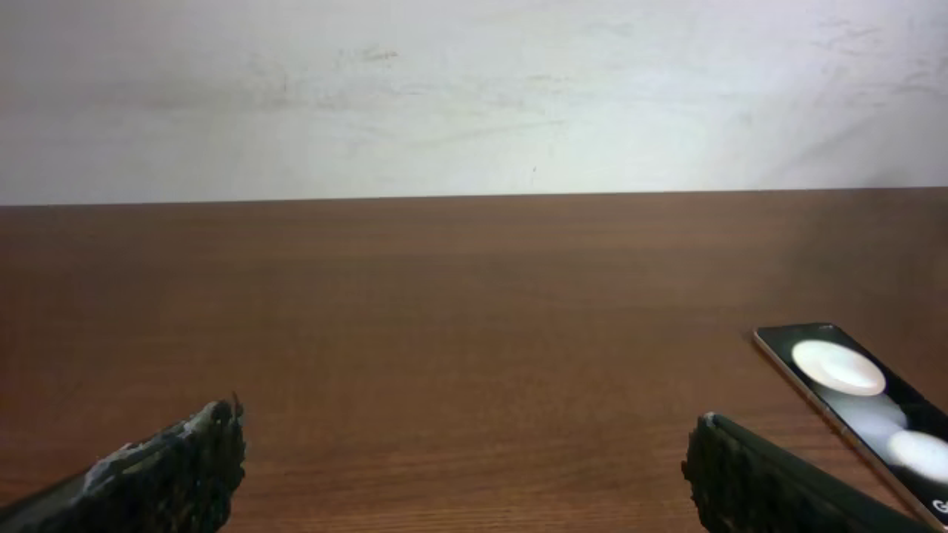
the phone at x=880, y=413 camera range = 30.8 cm.
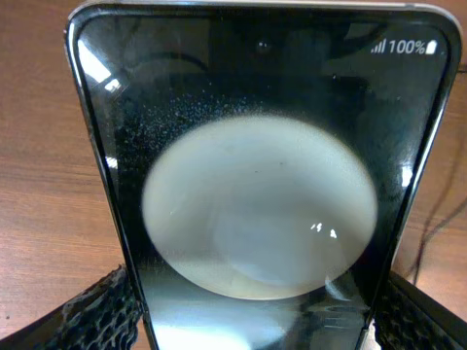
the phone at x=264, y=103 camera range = 6.0 cm.
